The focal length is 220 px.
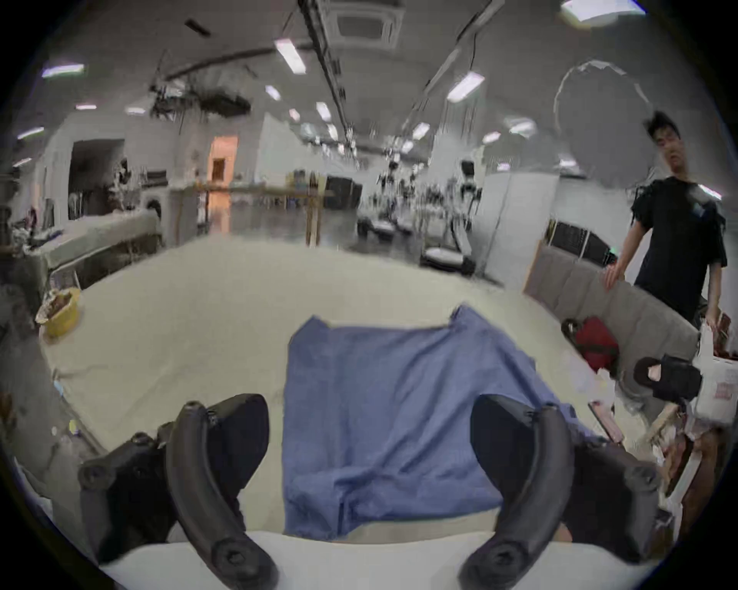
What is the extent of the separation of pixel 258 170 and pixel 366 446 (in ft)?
25.00

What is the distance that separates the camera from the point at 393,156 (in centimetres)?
673.3

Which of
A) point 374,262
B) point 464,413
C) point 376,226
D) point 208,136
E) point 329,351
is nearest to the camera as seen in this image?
point 464,413

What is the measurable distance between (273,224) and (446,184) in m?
4.47

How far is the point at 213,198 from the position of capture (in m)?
5.16

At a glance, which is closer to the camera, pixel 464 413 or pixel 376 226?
pixel 464 413

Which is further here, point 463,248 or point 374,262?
point 463,248

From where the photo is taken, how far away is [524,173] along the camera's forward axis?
2.38 m

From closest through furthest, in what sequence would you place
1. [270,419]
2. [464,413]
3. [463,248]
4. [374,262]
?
1. [270,419]
2. [464,413]
3. [374,262]
4. [463,248]

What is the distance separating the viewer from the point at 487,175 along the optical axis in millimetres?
3357

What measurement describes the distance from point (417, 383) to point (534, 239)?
2.96 metres

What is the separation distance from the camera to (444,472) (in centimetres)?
22.6

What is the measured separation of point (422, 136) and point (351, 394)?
8.15 m

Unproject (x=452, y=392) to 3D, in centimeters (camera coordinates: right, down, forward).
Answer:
(16.2, 18.8, 37.6)

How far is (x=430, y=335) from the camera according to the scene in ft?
1.82

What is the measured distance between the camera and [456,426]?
0.30 m

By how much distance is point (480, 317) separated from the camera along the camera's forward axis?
2.319ft

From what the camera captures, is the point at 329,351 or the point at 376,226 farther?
the point at 376,226

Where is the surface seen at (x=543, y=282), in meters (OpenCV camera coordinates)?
(1.026, -0.075, 1.024)

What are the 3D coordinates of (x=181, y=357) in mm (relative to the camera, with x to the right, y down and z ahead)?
(-348, 115, 296)

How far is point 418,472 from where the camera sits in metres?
0.23

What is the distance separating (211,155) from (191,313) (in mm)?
8098

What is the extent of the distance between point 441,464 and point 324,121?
28.160ft
